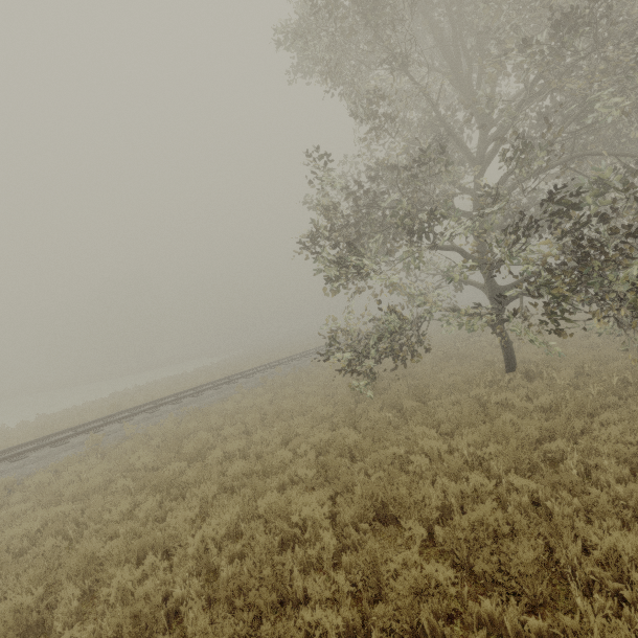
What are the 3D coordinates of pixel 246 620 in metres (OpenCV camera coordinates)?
(-0.84, 3.50, 3.84)

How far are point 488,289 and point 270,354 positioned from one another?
27.2 m

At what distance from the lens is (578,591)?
372cm

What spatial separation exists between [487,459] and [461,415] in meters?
2.01

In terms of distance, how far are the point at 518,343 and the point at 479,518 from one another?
1397 cm

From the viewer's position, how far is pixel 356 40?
12961 millimetres

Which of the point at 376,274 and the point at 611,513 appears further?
the point at 376,274

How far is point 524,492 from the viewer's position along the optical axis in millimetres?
5443

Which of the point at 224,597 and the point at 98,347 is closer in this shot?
the point at 224,597

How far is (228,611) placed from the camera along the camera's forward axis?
173 inches

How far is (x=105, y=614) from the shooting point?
493cm

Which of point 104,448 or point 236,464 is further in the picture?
point 104,448

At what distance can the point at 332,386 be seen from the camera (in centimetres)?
1644

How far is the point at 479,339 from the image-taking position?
19891mm

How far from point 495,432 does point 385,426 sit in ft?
9.61

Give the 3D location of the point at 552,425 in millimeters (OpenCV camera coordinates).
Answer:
(5110, 2328, 7232)

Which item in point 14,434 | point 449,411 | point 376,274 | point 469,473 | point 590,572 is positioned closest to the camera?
point 590,572

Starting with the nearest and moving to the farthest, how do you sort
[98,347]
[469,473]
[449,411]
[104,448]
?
1. [469,473]
2. [449,411]
3. [104,448]
4. [98,347]

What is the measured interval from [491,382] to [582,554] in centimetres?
781
